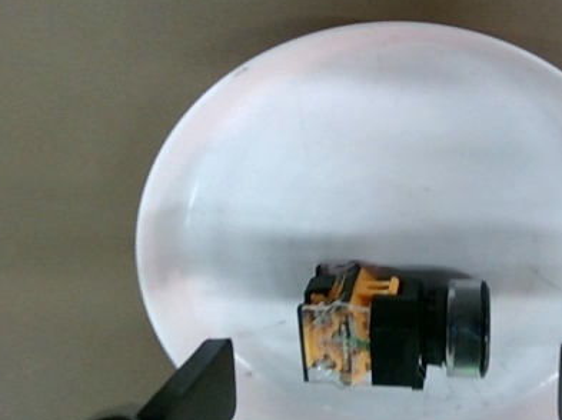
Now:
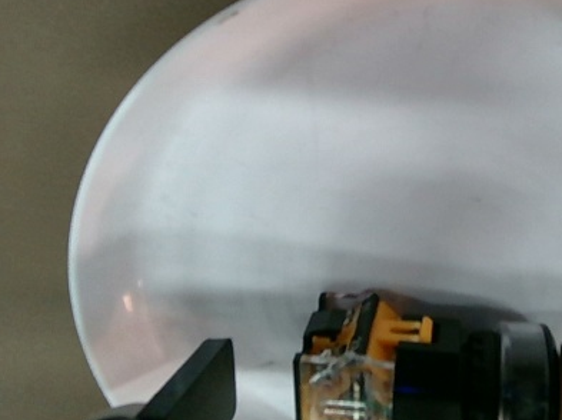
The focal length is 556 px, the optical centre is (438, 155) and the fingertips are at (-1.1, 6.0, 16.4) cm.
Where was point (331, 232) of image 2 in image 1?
[322, 217]
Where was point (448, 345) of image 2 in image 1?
[409, 295]
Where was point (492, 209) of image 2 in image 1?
[439, 195]
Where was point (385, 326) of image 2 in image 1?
[364, 285]
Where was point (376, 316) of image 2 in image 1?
[358, 278]
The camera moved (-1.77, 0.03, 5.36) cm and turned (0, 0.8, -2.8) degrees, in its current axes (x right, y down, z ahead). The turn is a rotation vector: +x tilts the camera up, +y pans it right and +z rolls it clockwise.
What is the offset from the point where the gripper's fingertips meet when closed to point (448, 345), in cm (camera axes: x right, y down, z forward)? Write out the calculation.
Same point in image 1: (409, 295)
Lens distortion: small
Without the rotation = (409, 295) rotated by (0, -0.8, 2.8) degrees = (394, 293)
Disparity in x = 394 − 448 = -54 px
Pixels from centre = 394 − 438 = -44 px
Depth = (focal length × move right − pixels from centre × move ahead) / disparity = (556 × (-1.77) − (-44) × 5.36) / (-54) = (-984.12 − (-235.84)) / (-54) = -748.28 / (-54) = 13.9 cm
Right of the camera = (x − centre x) × depth / focal length = (448 − 438) × 13.9 / 556 = 0.2 cm
Down from the camera = (y − centre y) × depth / focal length = (345 − 155) × 13.9 / 556 = 4.8 cm
Offset = (right, down, depth) − fingertips = (0.2, 4.8, 13.9) − (-1.1, 6.0, 16.4) = (1.3, -1.2, -2.5) cm
Between the fingers? maybe
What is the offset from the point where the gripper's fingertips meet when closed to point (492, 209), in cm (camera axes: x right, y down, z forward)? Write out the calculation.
Same point in image 1: (439, 195)
Lens distortion: small
Without the rotation = (439, 195) rotated by (0, -0.8, 2.8) degrees = (429, 195)
Disparity in x = 429 − 492 = -63 px
Pixels from centre = 429 − 438 = -9 px
Depth = (focal length × move right − pixels from centre × move ahead) / disparity = (556 × (-1.77) − (-9) × 5.36) / (-63) = (-984.12 − (-48.24)) / (-63) = -935.88 / (-63) = 14.9 cm
Right of the camera = (x − centre x) × depth / focal length = (492 − 438) × 14.9 / 556 = 1.4 cm
Down from the camera = (y − centre y) × depth / focal length = (209 − 155) × 14.9 / 556 = 1.4 cm
Offset = (right, down, depth) − fingertips = (1.4, 1.4, 14.9) − (-1.1, 6.0, 16.4) = (2.5, -4.6, -1.5) cm
Between the fingers? no
